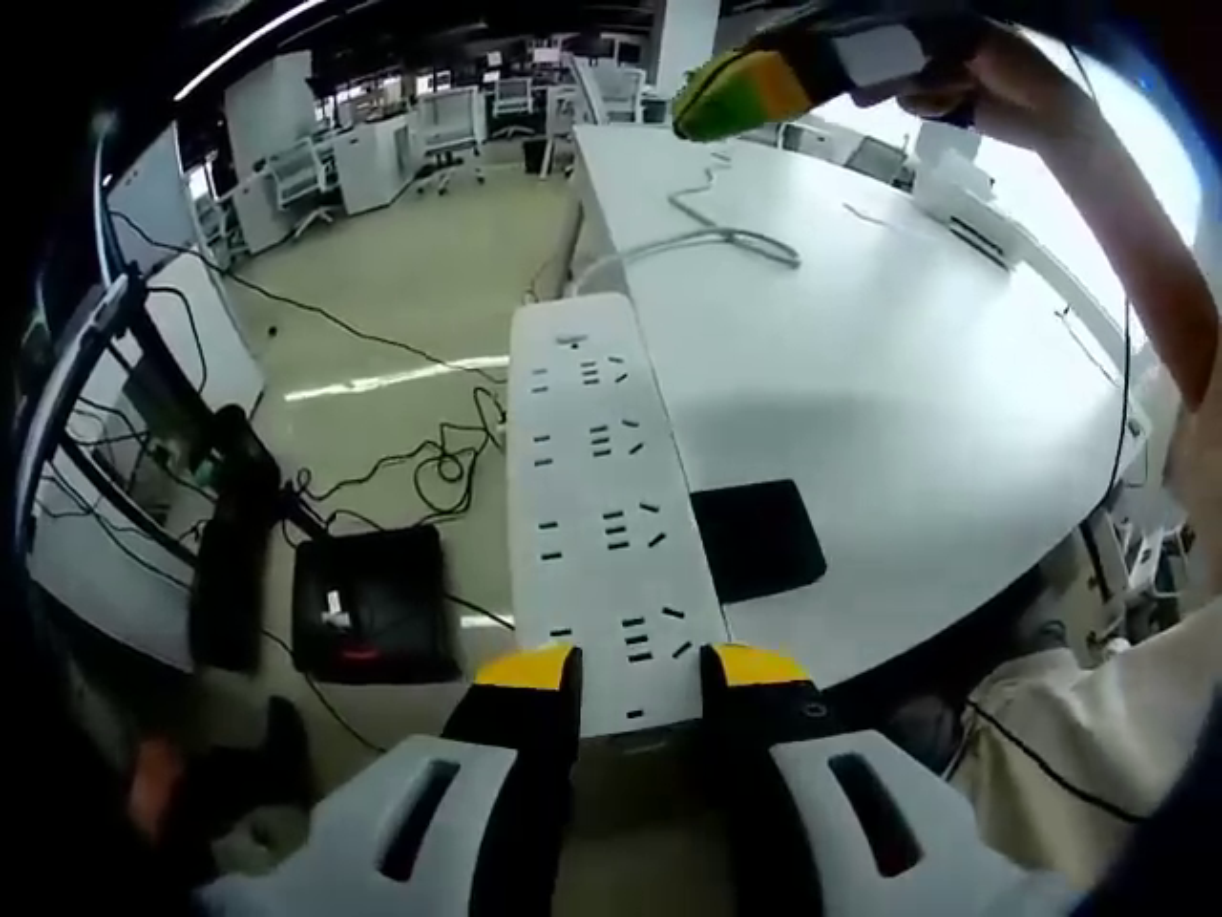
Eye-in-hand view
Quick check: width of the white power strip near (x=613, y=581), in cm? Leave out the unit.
7.1
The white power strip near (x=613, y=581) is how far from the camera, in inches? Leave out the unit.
5.4
